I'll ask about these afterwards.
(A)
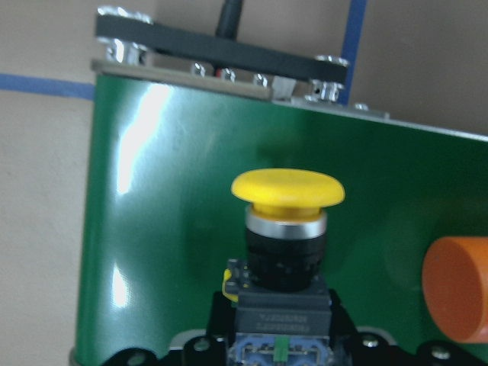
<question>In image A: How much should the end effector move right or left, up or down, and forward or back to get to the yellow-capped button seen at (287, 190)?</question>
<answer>The move that takes the tool tip to the yellow-capped button seen at (287, 190), in its own frame, is 0.002 metres right, 0.059 metres up and 0.030 metres back.</answer>
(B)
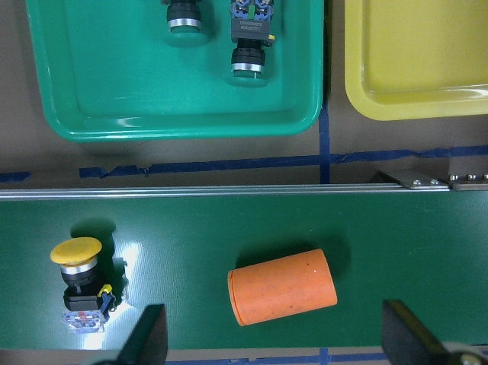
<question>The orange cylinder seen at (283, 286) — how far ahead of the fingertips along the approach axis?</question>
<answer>Along where the gripper points, the separation between its tips and the orange cylinder seen at (283, 286) is 0.117 metres.</answer>
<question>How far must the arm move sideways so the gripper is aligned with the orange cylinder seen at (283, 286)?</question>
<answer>The horizontal offset in the image from the tool tip to the orange cylinder seen at (283, 286) is 0.018 metres right.</answer>
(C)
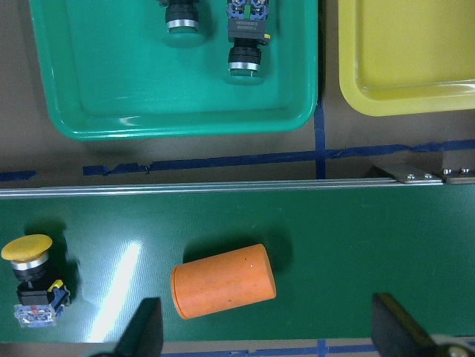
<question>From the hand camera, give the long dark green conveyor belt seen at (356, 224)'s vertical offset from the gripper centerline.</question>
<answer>In the wrist camera image, the vertical offset of the long dark green conveyor belt seen at (356, 224) from the gripper's pointing line is 0.003 metres up.</answer>
